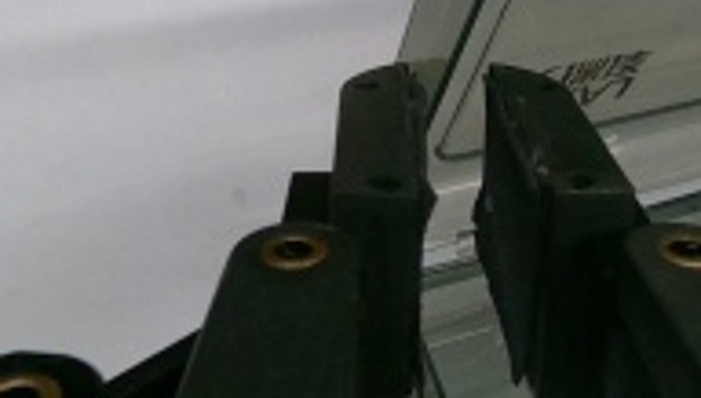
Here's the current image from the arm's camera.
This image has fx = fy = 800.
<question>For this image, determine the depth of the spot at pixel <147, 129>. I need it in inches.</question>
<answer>7.6 inches</answer>
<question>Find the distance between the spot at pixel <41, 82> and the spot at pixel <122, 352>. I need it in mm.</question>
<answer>71 millimetres</answer>
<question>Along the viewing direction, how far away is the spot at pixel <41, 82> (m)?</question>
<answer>0.194 metres</answer>
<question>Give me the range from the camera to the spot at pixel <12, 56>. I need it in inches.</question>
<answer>7.7 inches</answer>
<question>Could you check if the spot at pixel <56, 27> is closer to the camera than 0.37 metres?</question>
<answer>yes</answer>
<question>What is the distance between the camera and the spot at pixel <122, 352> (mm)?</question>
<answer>167 millimetres</answer>
